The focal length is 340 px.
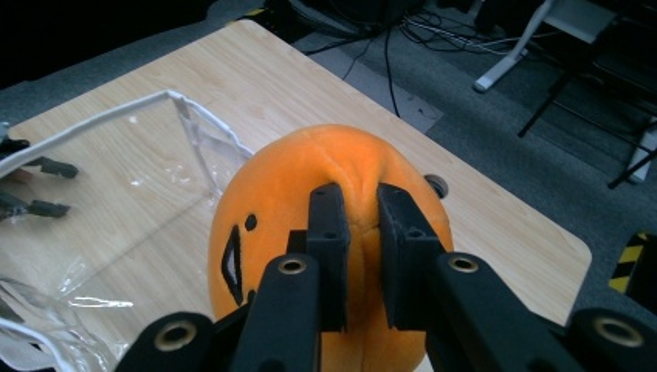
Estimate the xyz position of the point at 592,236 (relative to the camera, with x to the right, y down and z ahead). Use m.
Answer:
(1.033, 0.198, 1.303)

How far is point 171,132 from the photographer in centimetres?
55.2

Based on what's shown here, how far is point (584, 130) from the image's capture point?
1.63 m

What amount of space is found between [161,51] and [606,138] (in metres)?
2.17

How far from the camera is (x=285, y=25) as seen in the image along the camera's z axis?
71.49 inches

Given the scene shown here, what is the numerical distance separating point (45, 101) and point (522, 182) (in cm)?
198.4

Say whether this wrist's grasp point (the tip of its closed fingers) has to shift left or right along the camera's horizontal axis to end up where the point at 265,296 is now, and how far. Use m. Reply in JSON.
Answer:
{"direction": "left", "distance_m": 0.020}

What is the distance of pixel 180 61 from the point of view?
643mm

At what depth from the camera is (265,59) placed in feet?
2.21

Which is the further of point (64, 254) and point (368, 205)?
point (64, 254)

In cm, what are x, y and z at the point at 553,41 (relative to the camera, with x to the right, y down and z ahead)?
(123.9, -79.3, 183.1)

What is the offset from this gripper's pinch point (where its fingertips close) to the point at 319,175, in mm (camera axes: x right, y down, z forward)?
(-11, -10, -1)

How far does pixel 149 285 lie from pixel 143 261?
1.40 inches

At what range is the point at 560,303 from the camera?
468 mm

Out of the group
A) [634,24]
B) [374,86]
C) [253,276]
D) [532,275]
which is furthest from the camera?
[374,86]

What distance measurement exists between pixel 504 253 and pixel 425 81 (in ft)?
4.51

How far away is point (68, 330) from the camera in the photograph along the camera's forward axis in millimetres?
384

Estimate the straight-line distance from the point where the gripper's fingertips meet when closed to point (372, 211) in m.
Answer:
0.02

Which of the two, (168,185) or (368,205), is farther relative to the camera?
(168,185)

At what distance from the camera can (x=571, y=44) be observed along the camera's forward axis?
179.1 centimetres

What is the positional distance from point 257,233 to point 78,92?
5.477ft

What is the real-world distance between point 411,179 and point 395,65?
69.10 inches

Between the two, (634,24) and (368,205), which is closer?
(368,205)

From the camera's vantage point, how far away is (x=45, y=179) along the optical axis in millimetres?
482

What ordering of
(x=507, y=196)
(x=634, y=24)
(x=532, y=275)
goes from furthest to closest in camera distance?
(x=634, y=24)
(x=507, y=196)
(x=532, y=275)

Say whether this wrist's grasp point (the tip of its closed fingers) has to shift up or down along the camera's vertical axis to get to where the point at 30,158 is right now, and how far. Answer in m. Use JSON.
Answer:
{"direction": "up", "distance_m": 0.042}

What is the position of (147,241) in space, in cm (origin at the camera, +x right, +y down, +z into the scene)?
(-24.2, 7.4, 45.0)
